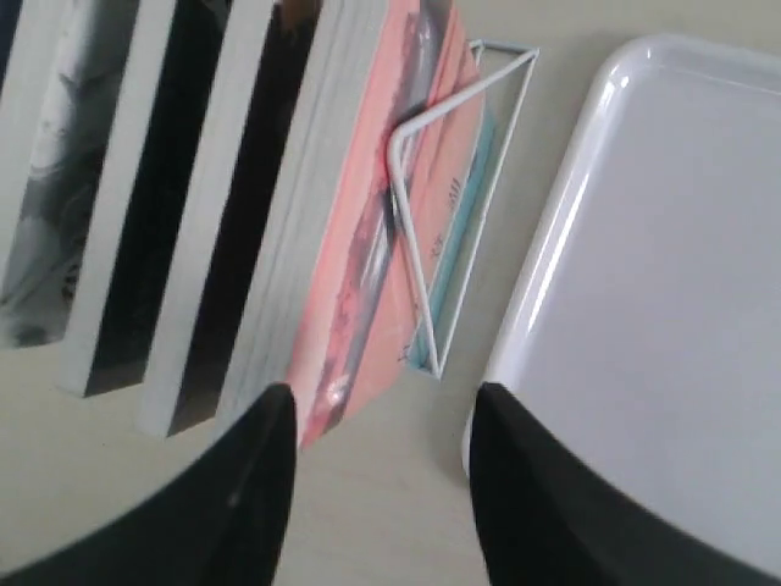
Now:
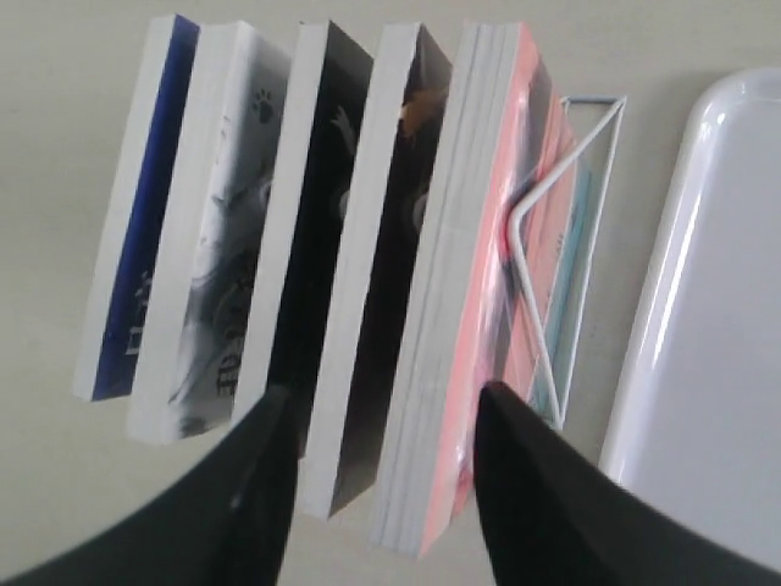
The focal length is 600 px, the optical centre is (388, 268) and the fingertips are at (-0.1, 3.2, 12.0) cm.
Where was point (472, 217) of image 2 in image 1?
[344, 126]
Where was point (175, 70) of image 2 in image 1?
out of view
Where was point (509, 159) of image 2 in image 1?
[393, 69]
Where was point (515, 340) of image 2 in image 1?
[394, 277]
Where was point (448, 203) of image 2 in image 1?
[319, 106]
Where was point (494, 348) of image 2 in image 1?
[366, 278]
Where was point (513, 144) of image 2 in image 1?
[399, 53]
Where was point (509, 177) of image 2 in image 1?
[393, 90]
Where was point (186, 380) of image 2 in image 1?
[22, 282]
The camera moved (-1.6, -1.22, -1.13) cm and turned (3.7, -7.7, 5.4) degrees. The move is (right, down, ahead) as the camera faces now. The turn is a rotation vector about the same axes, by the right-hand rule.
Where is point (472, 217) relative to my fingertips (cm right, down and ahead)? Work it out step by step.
Match in image 1: (344, 126)
Lens distortion: small
Without the rotation = (344, 126) rotated by (-3.7, 7.7, -5.4) degrees = (414, 168)
Disparity in x = 414 − 472 = -58 px
Pixels from centre = 414 − 388 = 26 px
Depth = (focal length × move right − pixels from centre × move ahead) ÷ disparity = (600 × (-1.6) − 26 × (-1.13)) ÷ (-58) = (-960 − (-29.38)) ÷ (-58) = -930.62 ÷ (-58) = 16.0 cm
Right of the camera = (x − centre x) × depth ÷ focal length = (472 − 388) × 16.0 ÷ 600 = 2.2 cm
Down from the camera = (y − centre y) × depth ÷ focal length = (217 − 268) × 16.0 ÷ 600 = -1.4 cm
Offset = (right, down, depth) − fingertips = (2.2, -1.4, 16.0) − (-0.1, 3.2, 12.0) = (2.3, -4.6, 4.0) cm
Between the fingers? no
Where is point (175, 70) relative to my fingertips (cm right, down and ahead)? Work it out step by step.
Match in image 1: out of view, so can't triangulate
Depth ≈ 22.5 cm
Right of the camera = (x − centre x) × depth ÷ focal length = (175 − 388) × 22.5 ÷ 600 = -8.0 cm
Down from the camera = (y − centre y) × depth ÷ focal length = (70 − 268) × 22.5 ÷ 600 = -7.4 cm
Offset = (right, down, depth) − fingertips = (-8.0, -7.4, 22.5) − (-0.1, 3.2, 12.0) = (-7.9, -10.6, 10.5) cm
Between the fingers? no
